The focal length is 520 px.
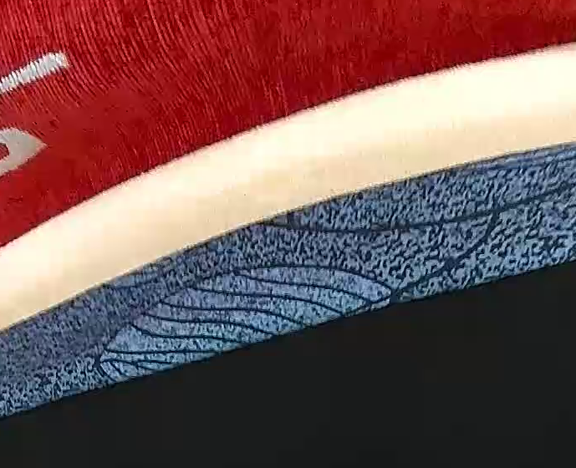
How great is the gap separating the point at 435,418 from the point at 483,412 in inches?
0.53

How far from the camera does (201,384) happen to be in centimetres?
15.9

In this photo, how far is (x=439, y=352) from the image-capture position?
13.7 cm

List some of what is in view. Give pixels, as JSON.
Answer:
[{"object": "cream cushion", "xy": [341, 131]}, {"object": "blue patterned band", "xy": [424, 232]}]

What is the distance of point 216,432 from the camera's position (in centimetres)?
15.1

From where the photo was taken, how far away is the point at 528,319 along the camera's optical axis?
132 millimetres

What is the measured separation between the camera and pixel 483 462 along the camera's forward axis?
12.0 centimetres

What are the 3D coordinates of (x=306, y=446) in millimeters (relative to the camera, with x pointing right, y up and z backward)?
(4, -60, -139)

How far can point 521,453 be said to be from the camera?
0.385 ft

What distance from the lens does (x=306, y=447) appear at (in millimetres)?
139

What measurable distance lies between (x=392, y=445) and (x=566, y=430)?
0.05 metres

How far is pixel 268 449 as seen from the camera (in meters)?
0.14

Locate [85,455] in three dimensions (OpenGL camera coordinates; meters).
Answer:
(-0.076, -0.072, -0.163)
